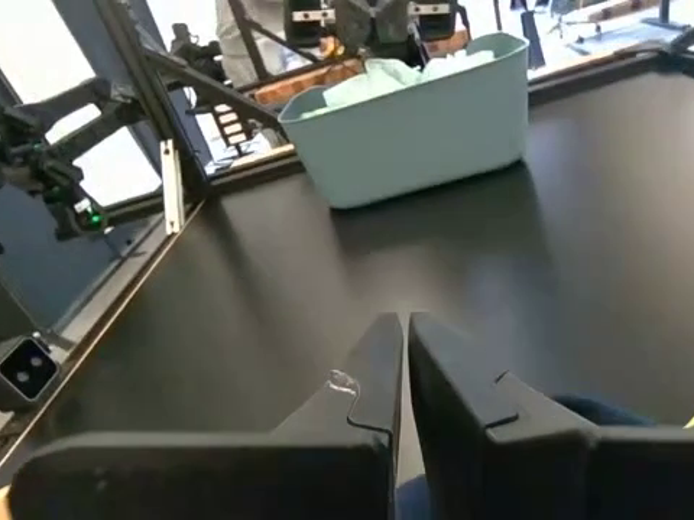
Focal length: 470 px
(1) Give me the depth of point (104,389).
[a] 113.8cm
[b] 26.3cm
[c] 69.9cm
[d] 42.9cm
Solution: d
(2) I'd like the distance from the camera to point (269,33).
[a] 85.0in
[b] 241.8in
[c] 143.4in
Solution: a
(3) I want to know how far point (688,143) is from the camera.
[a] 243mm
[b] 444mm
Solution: b
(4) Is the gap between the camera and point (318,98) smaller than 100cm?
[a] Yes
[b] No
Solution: a
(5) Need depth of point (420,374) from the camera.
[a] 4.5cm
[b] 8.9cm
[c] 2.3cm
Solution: b
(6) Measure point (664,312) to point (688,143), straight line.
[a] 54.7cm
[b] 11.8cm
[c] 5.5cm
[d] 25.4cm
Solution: d
